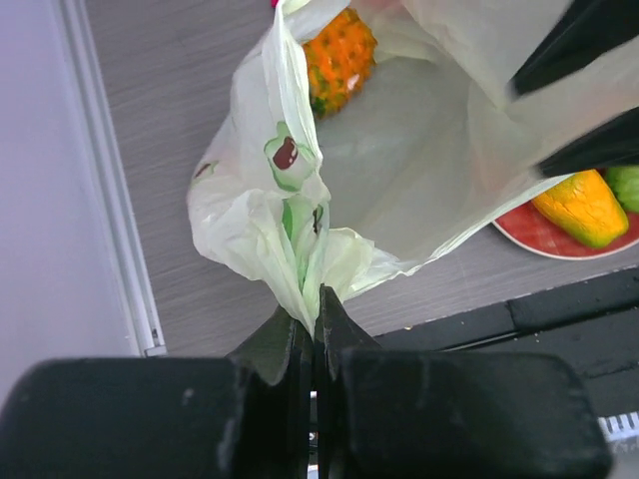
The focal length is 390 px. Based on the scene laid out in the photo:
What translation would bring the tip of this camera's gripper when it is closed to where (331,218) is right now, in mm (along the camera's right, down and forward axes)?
(17, -46, 310)

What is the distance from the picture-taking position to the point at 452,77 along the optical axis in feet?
1.48

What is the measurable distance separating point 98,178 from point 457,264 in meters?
0.47

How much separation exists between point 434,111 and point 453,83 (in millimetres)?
39

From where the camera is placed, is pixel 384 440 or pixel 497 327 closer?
pixel 384 440

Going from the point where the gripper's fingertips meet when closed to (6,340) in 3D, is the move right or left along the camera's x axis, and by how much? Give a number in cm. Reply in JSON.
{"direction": "left", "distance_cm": 28.8}

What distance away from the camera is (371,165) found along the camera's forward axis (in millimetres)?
457

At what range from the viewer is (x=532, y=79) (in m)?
0.21

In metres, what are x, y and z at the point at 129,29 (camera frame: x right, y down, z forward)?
(-0.248, -0.276, 0.504)

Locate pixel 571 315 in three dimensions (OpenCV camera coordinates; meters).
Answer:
(0.286, 0.085, 0.442)

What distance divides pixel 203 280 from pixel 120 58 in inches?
12.20

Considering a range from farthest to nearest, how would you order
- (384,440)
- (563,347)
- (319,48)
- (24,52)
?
1. (24,52)
2. (563,347)
3. (319,48)
4. (384,440)

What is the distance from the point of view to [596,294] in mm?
437

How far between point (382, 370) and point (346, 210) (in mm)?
427

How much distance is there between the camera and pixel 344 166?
460mm

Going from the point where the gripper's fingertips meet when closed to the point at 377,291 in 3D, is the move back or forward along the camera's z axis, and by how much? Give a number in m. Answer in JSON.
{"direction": "forward", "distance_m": 0.300}

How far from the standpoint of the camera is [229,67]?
0.49 meters

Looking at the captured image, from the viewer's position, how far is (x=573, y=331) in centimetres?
42.4

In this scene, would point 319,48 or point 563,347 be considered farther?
point 563,347

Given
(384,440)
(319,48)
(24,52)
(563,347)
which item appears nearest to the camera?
(384,440)

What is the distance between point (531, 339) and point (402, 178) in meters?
0.23

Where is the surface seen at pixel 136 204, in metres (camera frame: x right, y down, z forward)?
(-0.231, -0.047, 0.489)

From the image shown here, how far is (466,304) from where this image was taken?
438 mm

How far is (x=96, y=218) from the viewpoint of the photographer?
20.37 inches

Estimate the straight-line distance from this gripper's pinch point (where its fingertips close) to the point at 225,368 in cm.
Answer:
11.6

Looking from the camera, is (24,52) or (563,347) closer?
(563,347)

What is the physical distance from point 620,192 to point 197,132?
46.2 centimetres
